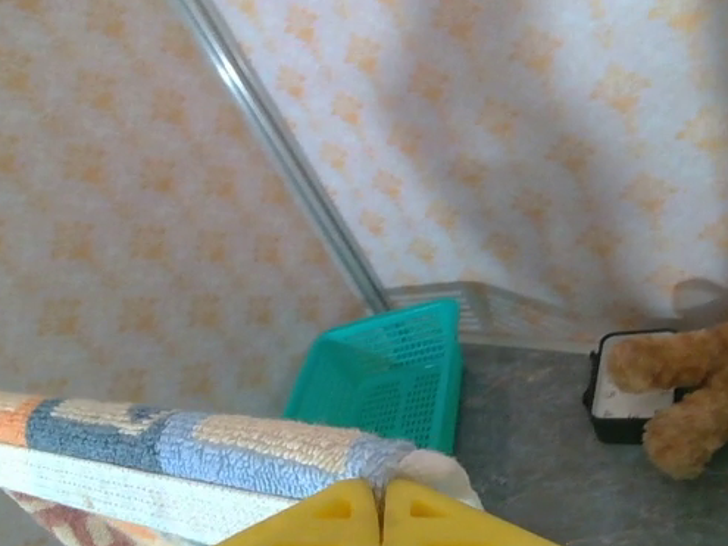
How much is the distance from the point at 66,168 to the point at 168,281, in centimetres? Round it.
~19 centimetres.

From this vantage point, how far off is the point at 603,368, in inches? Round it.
~28 inches.

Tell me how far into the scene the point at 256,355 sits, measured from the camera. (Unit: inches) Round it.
~35 inches.

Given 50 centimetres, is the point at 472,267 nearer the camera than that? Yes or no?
No.

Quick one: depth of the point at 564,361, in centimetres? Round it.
~79 centimetres.

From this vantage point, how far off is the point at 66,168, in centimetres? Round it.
~70 centimetres.

